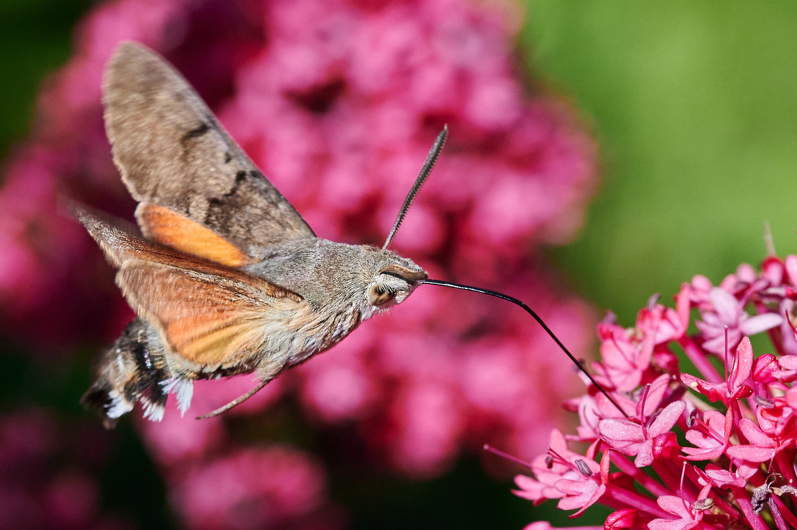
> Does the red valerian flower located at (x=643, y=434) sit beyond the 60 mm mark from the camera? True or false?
true
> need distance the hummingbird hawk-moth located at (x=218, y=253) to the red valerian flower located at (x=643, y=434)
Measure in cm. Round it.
5
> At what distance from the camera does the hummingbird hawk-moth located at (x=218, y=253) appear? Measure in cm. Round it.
11
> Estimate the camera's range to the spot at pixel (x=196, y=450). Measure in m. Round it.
0.14
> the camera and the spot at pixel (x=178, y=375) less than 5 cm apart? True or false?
false
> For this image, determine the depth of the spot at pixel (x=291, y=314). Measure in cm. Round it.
10
